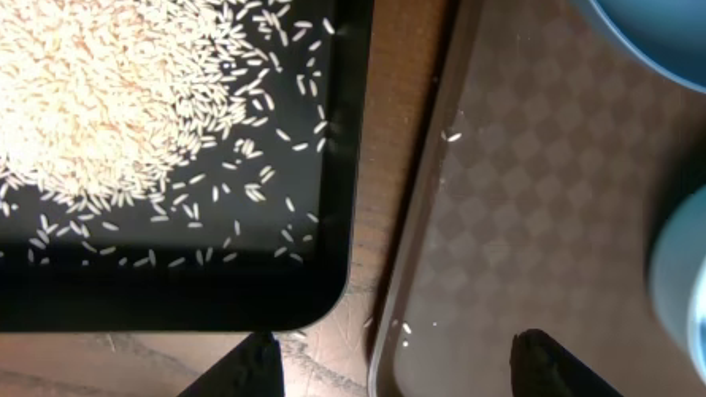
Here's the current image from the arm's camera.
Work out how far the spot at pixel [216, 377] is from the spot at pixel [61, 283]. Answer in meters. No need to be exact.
0.18 m
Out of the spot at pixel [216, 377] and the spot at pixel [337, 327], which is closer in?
The spot at pixel [216, 377] is in front.
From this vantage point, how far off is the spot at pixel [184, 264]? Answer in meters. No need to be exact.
Its depth is about 0.23 m.
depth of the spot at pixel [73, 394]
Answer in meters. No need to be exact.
Its depth is about 0.24 m.
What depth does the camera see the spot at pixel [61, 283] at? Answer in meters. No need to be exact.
Roughly 0.22 m.
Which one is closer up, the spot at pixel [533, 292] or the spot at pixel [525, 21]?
That's the spot at pixel [525, 21].
